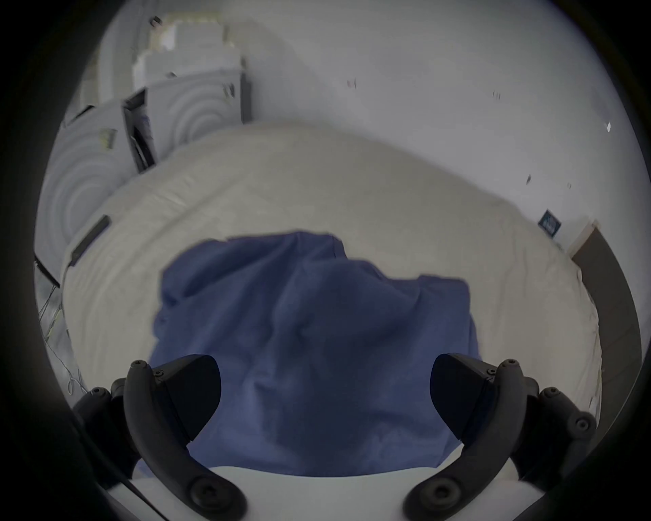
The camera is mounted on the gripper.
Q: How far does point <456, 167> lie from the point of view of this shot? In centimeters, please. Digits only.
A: 70
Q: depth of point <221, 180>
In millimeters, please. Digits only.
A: 362
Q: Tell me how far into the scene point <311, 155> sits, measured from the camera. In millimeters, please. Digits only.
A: 483
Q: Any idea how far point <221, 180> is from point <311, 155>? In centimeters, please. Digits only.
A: 25
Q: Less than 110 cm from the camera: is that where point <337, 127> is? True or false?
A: True.
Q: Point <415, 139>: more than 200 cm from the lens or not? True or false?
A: False.
